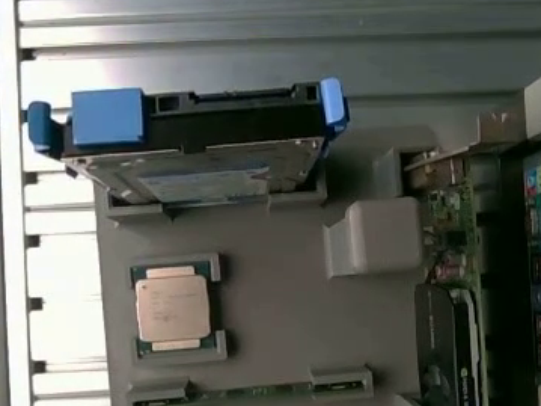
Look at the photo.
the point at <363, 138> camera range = 385 mm
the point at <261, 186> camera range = 315 mm
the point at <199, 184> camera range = 294 mm
